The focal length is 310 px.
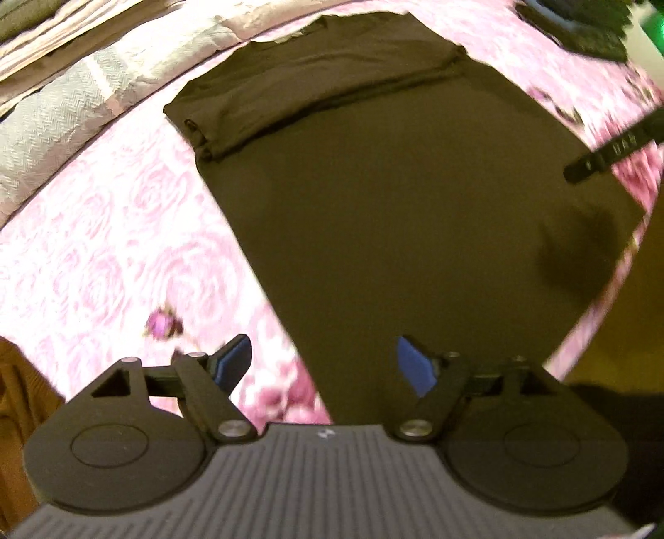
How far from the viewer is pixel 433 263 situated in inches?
10.84

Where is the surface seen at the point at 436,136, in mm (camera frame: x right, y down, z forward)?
(117, -161, 328)

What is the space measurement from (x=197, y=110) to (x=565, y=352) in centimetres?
53.5

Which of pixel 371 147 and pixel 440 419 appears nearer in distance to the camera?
pixel 440 419

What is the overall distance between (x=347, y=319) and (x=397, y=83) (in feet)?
1.063

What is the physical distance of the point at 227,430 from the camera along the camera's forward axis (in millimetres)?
61

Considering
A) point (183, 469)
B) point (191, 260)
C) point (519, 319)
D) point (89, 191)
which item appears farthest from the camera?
point (89, 191)

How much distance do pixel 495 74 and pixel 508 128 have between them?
0.435ft

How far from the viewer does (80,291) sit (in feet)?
0.982

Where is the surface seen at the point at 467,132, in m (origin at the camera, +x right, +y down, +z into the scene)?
(0.158, -0.172, 0.329)

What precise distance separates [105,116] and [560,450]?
0.671 m

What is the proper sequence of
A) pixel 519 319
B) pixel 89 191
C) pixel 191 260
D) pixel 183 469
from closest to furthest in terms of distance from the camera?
pixel 183 469 < pixel 519 319 < pixel 191 260 < pixel 89 191

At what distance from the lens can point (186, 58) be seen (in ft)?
1.414

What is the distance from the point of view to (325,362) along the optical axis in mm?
250

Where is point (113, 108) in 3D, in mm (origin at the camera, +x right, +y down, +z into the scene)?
(-402, -302, 403)

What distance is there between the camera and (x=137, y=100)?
0.431 m

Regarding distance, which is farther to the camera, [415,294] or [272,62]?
[272,62]

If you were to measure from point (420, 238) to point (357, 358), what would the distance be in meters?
0.124

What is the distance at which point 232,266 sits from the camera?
290 millimetres

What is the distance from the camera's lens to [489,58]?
42.2cm

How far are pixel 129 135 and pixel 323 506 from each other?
0.564 m

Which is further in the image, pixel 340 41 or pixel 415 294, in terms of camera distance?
pixel 340 41

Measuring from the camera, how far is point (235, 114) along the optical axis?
1.175 ft
